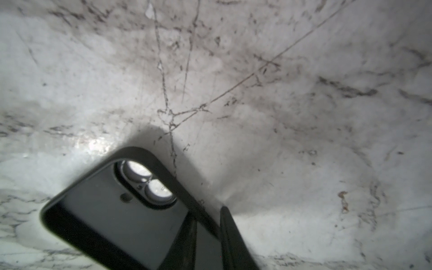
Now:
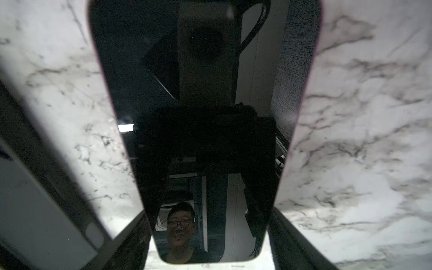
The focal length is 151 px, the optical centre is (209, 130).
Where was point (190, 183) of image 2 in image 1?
out of view
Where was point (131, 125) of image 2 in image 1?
out of view
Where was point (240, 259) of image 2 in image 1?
out of view
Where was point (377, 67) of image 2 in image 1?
out of view
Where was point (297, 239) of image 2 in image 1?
on the gripper
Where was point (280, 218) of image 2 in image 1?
on the gripper
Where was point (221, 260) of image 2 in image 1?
out of view
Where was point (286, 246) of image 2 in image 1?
on the gripper
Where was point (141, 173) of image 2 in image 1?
out of view
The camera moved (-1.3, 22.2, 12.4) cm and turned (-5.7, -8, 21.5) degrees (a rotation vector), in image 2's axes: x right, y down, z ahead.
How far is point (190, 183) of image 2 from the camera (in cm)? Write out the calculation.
Same point in image 1: out of view, so can't triangulate
Depth ≈ 7.7 cm
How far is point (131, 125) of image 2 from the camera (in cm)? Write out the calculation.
Same point in image 1: out of view, so can't triangulate
Depth ≈ 6.6 cm
